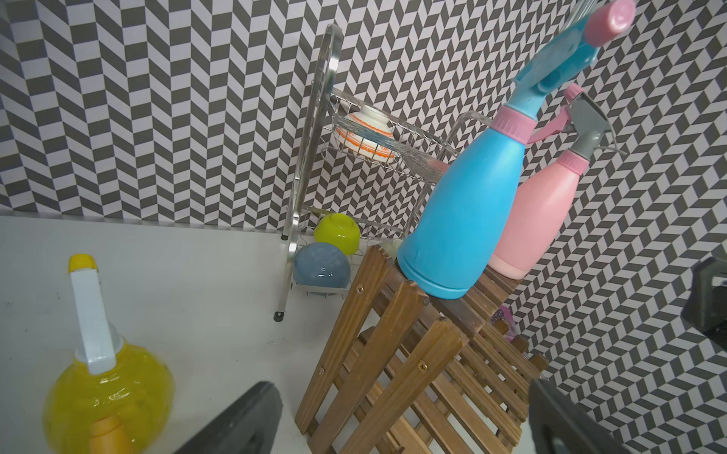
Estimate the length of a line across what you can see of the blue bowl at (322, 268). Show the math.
True size ~ 8.0 cm
Opposite edges: (320, 286), (324, 243)
Apparent size = sqrt((324 - 320)**2 + (286 - 243)**2) = 43 px
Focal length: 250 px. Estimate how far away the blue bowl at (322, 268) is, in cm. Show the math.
Depth = focal length * true size / apparent size = 250 * 8.0 / 43 = 46.5 cm
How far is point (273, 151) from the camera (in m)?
0.536
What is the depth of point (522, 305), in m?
0.749
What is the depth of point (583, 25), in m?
0.132
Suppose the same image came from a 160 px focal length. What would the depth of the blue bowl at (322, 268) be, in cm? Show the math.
Depth = focal length * true size / apparent size = 160 * 8.0 / 43 = 29.8 cm
